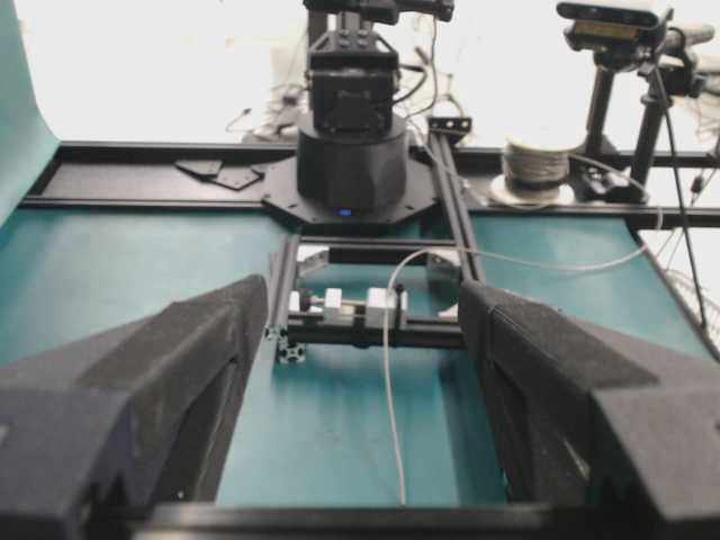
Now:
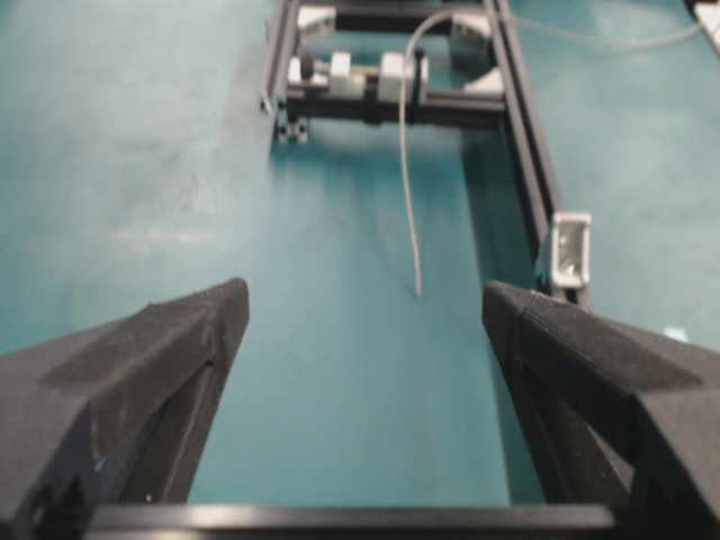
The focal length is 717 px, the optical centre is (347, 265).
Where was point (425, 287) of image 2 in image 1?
[410, 496]
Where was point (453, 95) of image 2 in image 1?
[429, 320]
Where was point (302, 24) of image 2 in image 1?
[300, 259]
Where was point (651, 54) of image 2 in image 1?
[602, 276]
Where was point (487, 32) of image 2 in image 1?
[458, 263]
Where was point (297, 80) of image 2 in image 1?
[296, 311]
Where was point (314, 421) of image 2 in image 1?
out of view
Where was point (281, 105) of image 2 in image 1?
[283, 332]
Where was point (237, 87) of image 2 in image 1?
hidden
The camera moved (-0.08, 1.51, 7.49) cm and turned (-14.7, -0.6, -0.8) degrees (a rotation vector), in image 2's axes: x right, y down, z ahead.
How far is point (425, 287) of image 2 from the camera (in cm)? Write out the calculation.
In image 1: (410, 496)
Lens distortion: small
Without the rotation = (410, 496) rotated by (14.7, 0.6, 0.8) degrees = (413, 306)
Disparity in y = 306 - 287 = 19 px
Pixels from centre = 306 - 265 = 41 px
Depth = (focal length · move down - pixels from centre · move ahead) / disparity = (717 · 1.51 - 41 · 7.49) / 19 = (1082.67 - 307.09) / 19 = 775.58 / 19 = 40.8 cm
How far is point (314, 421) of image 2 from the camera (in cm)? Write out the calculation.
In image 1: out of view, so can't triangulate
Estimated depth ≈ 35.0 cm
